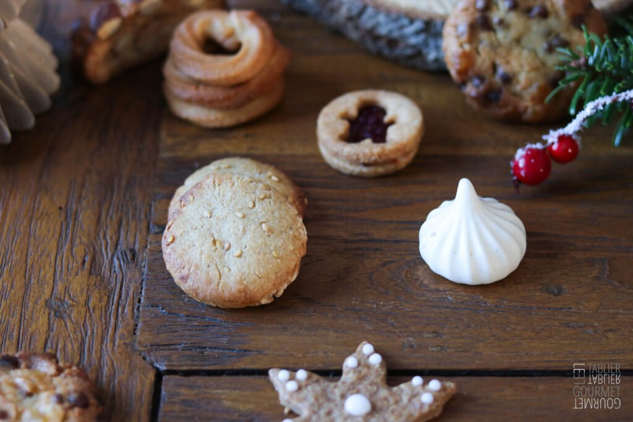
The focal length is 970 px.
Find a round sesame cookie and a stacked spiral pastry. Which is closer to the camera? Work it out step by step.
Round sesame cookie: at (234, 242), depth ~ 34.9 cm
Stacked spiral pastry: at (223, 68), depth ~ 40.6 cm
Comparison: 34.9 < 40.6
Answer: round sesame cookie
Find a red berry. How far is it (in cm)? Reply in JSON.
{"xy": [531, 165], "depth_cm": 38.0}
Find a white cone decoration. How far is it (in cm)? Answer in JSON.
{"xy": [473, 239], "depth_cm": 35.3}
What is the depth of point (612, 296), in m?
0.355
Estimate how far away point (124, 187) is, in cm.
39.8
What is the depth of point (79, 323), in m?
0.351
